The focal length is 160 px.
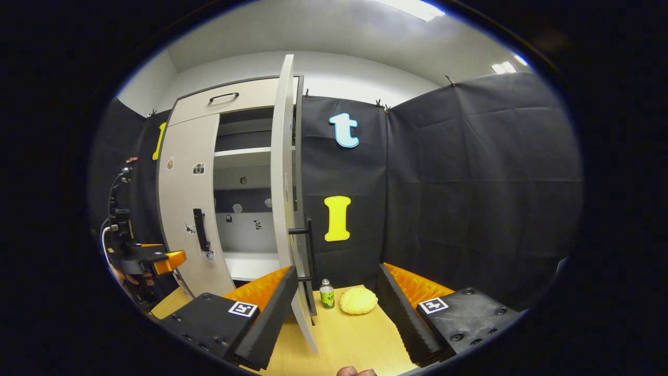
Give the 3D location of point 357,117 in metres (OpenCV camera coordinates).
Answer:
(0.145, -0.589, 0.845)

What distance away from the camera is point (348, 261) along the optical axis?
3.109 feet

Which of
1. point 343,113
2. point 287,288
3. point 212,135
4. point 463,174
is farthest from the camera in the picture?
point 343,113

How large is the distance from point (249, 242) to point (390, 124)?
3.765 feet

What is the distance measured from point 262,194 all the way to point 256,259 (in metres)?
0.323

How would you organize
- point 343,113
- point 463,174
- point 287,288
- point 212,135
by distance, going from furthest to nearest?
point 343,113 > point 463,174 > point 212,135 > point 287,288

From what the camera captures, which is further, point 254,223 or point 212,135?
point 254,223

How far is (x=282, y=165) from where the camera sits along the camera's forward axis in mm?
173

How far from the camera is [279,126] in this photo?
6.35 inches

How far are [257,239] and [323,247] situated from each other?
1.303 feet

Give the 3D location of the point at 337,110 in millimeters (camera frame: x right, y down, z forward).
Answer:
(21, -617, 803)

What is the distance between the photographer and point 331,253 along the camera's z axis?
90.7 centimetres

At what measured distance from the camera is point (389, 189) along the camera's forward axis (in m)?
0.940

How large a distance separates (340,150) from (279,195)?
0.744m

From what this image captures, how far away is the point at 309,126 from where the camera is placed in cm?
77.2

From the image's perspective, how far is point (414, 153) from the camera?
2.604ft

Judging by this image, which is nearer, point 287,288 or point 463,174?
point 287,288

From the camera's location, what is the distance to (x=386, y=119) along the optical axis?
90.3 cm

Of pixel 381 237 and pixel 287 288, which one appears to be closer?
pixel 287 288

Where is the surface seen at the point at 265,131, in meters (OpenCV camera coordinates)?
(-0.303, -0.342, 0.578)

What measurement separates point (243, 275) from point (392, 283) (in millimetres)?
524

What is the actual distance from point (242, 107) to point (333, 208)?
722 millimetres

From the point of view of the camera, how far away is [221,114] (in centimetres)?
30.9
